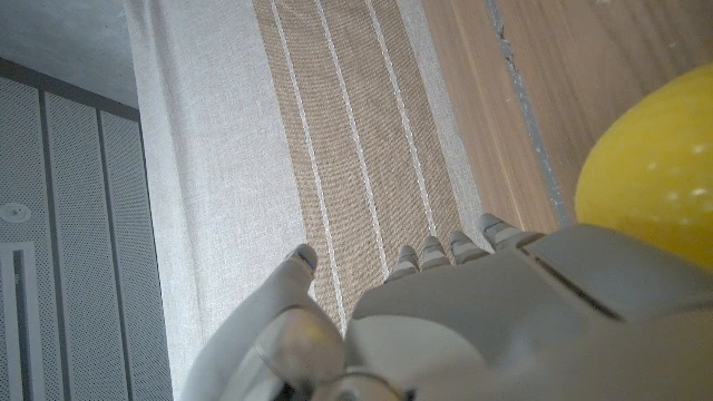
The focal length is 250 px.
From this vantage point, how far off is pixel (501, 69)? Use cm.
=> 25.1 centimeters.
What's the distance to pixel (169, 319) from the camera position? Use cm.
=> 65.2 centimeters.
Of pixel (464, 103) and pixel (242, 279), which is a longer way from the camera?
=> Pixel (242, 279).
